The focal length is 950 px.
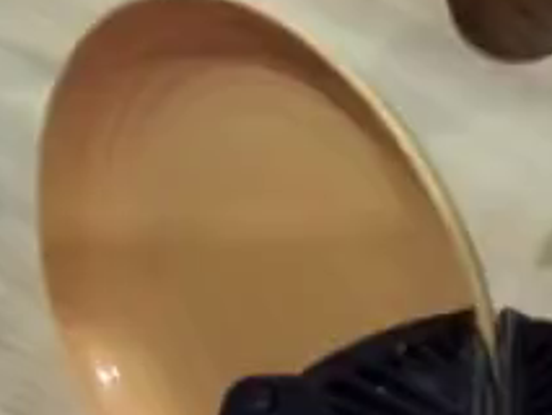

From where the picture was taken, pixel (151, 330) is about 257 millimetres away.
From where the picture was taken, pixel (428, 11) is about 509 millimetres away.
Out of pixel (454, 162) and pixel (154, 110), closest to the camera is pixel (154, 110).
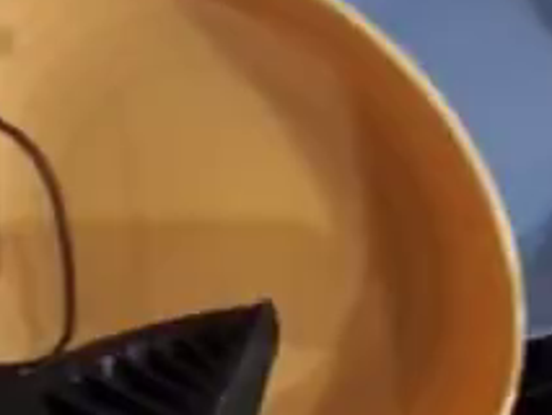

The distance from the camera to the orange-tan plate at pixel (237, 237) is 274 millimetres.
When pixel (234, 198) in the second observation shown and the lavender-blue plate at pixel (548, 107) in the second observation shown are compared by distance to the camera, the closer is pixel (234, 198) in the second observation shown.
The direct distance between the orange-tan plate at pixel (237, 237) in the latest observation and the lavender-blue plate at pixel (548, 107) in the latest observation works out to 145 millimetres.
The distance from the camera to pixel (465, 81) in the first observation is 486 millimetres.
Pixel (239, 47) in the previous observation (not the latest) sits 225 millimetres from the camera.
